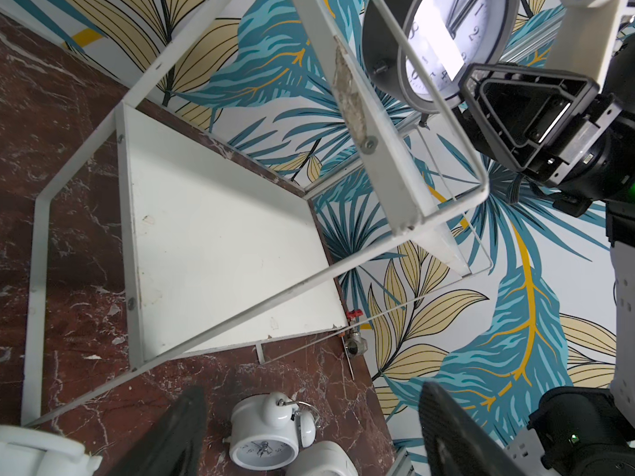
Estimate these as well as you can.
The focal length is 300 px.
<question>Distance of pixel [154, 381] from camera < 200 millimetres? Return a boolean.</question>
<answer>false</answer>
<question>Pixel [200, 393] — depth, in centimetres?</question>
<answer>9.3 centimetres from the camera.</answer>
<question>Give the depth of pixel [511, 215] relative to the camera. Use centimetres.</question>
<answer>The camera is 72.0 centimetres from pixel [511, 215].</answer>
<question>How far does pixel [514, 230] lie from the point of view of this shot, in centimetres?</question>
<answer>71.3 centimetres from the camera.</answer>
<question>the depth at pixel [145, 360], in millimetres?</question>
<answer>The depth is 173 millimetres.</answer>
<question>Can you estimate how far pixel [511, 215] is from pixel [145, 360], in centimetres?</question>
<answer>They're about 79.7 centimetres apart.</answer>
